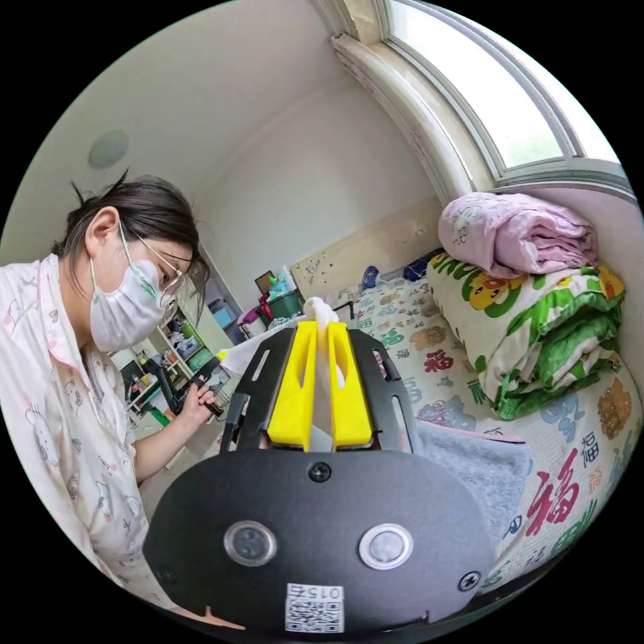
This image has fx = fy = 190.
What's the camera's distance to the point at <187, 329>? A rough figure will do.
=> 11 feet
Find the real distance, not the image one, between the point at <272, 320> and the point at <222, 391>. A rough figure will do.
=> 6 feet
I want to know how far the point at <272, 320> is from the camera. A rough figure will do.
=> 12 feet
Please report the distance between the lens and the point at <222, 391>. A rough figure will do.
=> 11 feet
